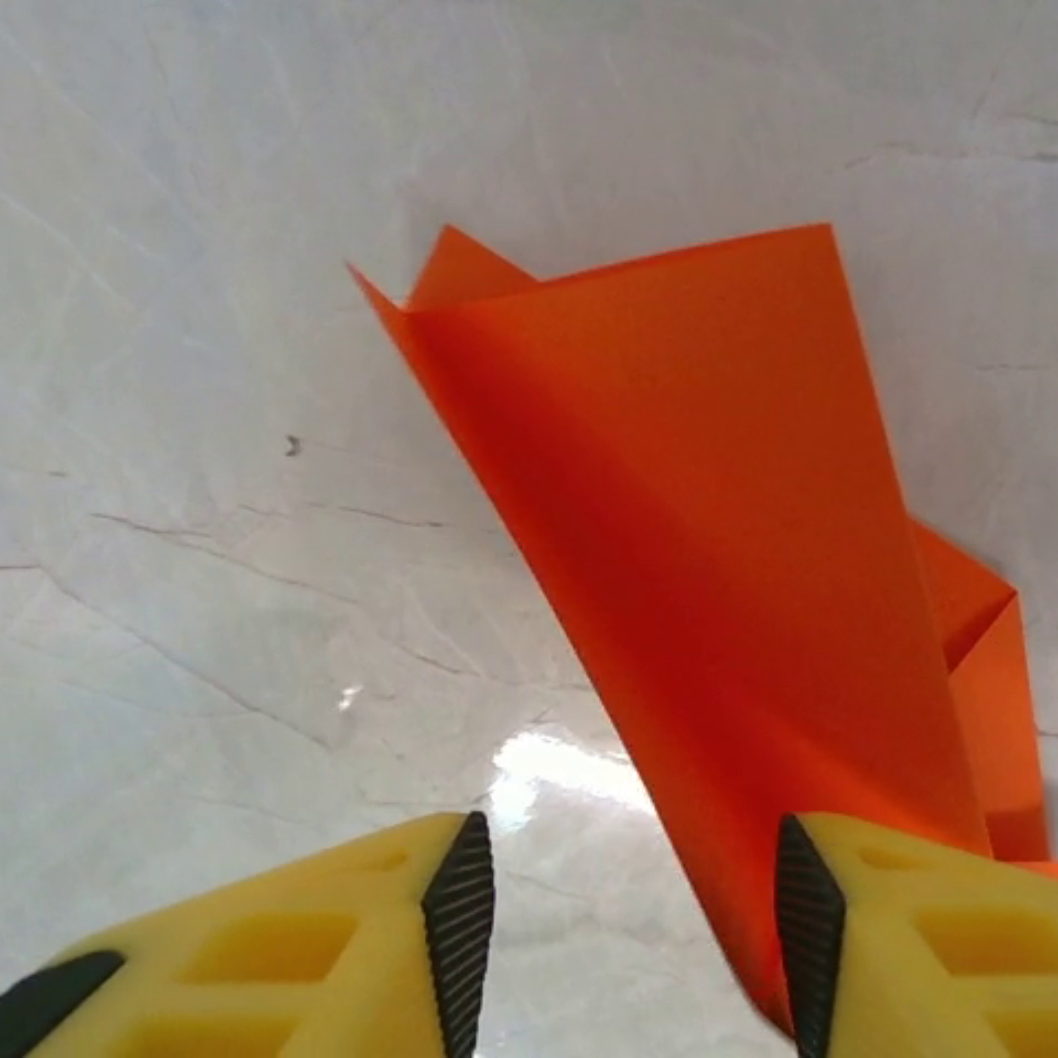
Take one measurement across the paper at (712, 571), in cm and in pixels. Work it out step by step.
Actual span ≈ 5.5 cm
Edges: (575, 646), (893, 473)
Span in the image = sqrt((893 - 575)^2 + (646 - 473)^2) = 362 px
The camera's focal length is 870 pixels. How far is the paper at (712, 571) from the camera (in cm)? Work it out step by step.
Depth = focal length * actual span / span in the image = 870 * 5.5 / 362 = 13.2 cm
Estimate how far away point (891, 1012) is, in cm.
6.1
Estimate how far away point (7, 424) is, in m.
0.145
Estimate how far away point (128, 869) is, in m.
0.161
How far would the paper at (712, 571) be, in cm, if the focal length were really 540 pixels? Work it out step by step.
Depth = focal length * actual span / span in the image = 540 * 5.5 / 362 = 8.2 cm
